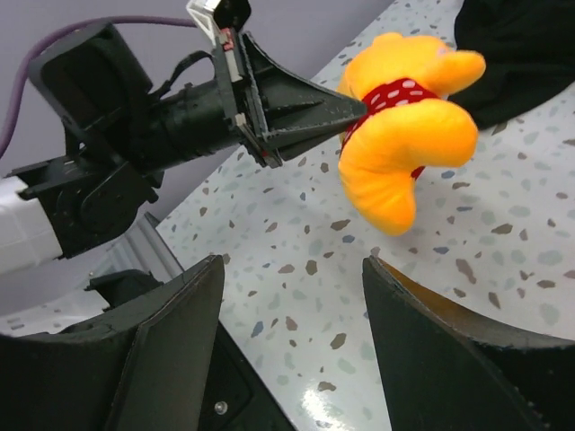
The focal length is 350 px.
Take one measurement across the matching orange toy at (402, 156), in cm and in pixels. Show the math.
True span ≈ 15.6 cm
Opposite edges: (394, 234), (416, 36)
Span in the image = √((416 - 394)² + (234 - 36)²) = 199 px
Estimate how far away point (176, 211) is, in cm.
60.8
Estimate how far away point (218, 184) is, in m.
0.602
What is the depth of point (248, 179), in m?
0.578
